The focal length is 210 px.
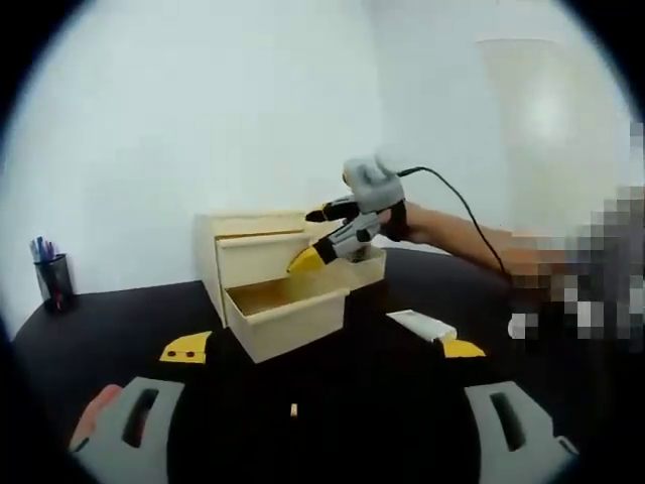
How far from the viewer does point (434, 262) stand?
606 mm

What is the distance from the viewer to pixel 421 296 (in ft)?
1.166

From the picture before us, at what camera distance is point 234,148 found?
0.426 metres

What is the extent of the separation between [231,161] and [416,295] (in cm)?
48.1

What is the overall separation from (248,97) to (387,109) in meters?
0.607

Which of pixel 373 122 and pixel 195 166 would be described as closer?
pixel 195 166

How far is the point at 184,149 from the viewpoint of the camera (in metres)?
0.352

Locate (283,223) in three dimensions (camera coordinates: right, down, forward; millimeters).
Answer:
(-58, -26, 286)

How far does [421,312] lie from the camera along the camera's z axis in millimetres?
300

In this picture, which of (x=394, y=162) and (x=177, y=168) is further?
(x=177, y=168)

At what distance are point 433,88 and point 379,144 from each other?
0.348m

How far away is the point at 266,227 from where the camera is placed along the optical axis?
0.270 meters

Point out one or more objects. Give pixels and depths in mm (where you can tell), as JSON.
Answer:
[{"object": "pen cup", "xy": [52, 282]}, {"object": "drawer cabinet", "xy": [264, 264], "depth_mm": 265}, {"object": "tube", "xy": [423, 328], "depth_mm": 226}, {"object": "table", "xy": [373, 403], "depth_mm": 134}]

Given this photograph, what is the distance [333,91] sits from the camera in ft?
1.907

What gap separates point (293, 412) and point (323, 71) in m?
0.813

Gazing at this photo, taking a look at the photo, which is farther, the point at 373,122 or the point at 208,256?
the point at 373,122

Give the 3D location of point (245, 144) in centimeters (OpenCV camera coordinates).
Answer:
(-19.2, -23.0, 44.2)

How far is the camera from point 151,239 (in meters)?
0.335
